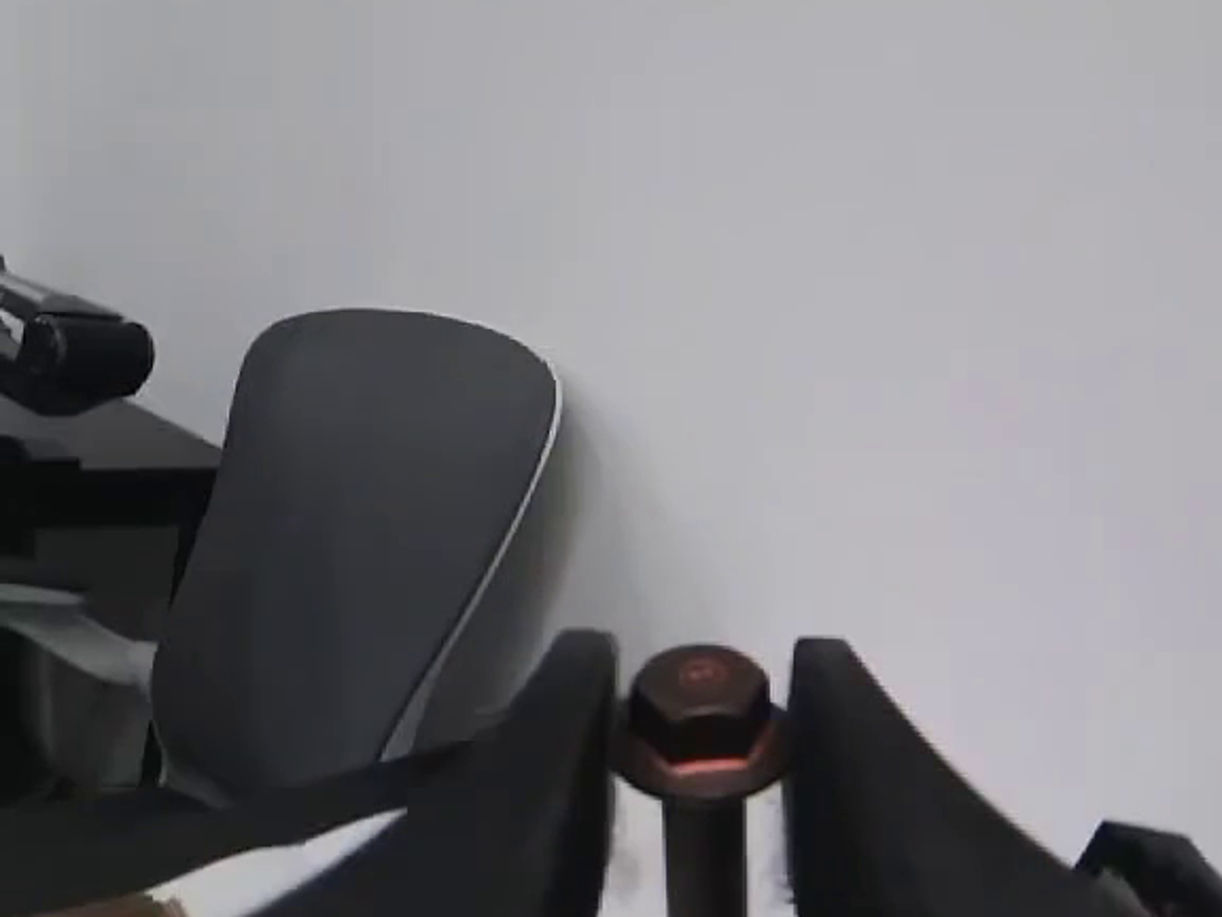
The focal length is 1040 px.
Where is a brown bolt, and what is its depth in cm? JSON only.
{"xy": [701, 705], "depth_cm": 11.0}
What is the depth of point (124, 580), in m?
1.264
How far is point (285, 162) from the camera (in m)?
1.281
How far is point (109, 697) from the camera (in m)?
1.565
